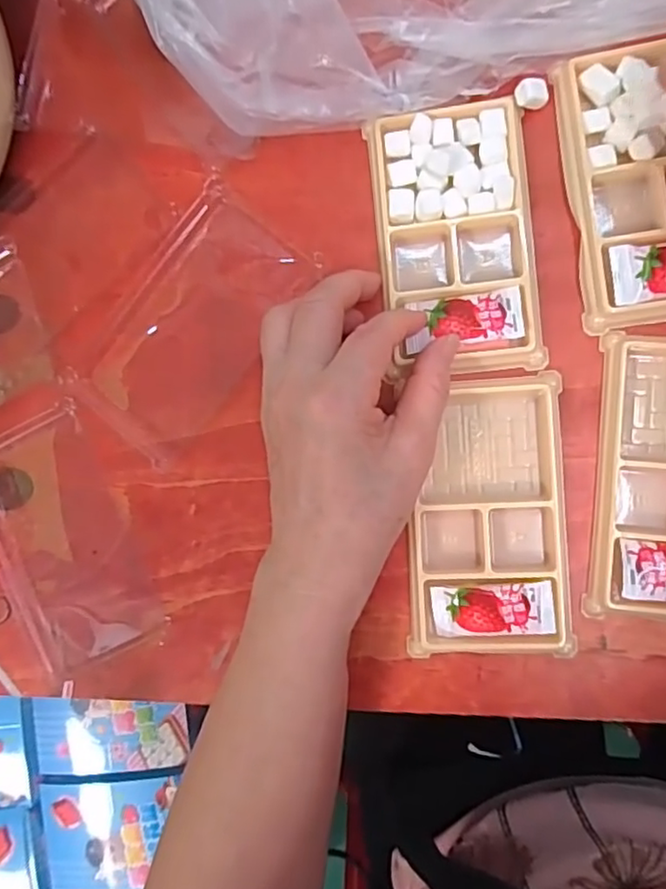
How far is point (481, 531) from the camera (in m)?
0.293
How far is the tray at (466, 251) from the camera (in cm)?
30.6
